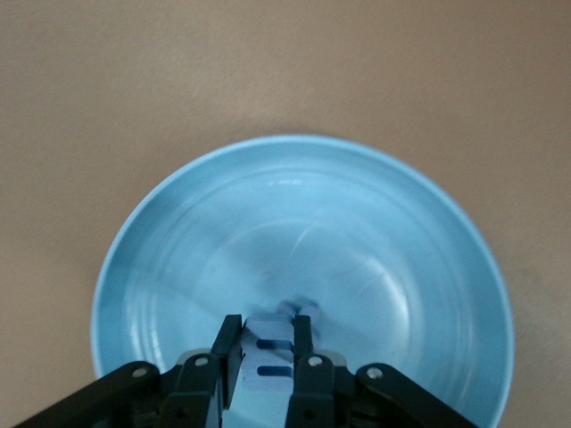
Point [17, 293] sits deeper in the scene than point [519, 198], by 28 mm.
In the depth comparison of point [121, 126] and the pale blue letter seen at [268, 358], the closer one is the pale blue letter seen at [268, 358].
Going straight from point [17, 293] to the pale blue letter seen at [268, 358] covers 159 mm.
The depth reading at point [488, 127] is 172 mm.
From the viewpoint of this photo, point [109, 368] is 175 mm away.
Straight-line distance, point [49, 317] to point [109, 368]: 59 mm.
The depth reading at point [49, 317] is 202 mm.
